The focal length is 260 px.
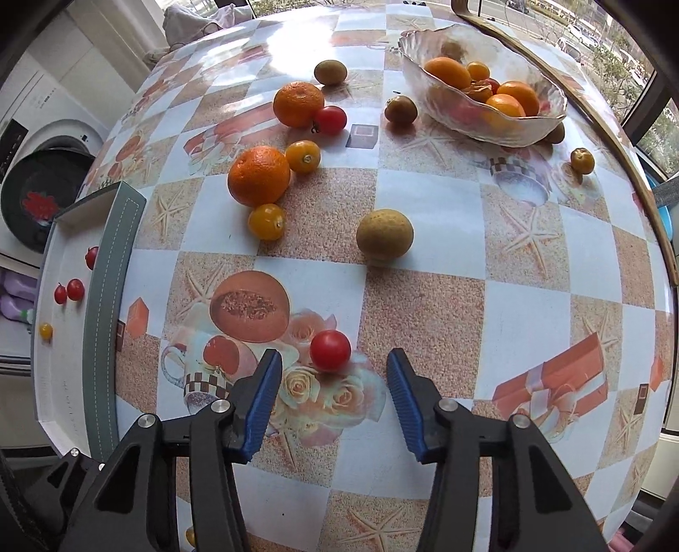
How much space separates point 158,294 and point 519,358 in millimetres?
235

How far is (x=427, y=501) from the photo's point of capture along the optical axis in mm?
102

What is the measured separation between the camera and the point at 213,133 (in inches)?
7.27

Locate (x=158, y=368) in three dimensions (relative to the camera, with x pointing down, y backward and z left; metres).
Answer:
(0.055, -0.147, 0.122)

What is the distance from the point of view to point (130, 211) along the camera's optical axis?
166mm

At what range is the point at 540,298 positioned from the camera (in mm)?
115

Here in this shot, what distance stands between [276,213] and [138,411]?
7.14 inches

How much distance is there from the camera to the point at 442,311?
4.91 inches

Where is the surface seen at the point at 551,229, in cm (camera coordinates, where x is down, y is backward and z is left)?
(-3.8, -12.0, -14.0)

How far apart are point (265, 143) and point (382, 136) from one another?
0.086 meters

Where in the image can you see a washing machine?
[40,199]

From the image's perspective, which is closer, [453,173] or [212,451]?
[212,451]

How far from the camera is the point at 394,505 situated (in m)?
0.105

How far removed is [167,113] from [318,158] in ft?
0.815

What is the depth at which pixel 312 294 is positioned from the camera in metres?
0.138

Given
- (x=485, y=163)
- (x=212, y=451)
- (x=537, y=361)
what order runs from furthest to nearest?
(x=485, y=163) → (x=537, y=361) → (x=212, y=451)

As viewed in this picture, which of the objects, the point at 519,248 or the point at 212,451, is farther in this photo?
the point at 519,248

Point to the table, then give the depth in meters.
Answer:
(530, 271), 0.119 meters

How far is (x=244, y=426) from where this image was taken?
0.071m
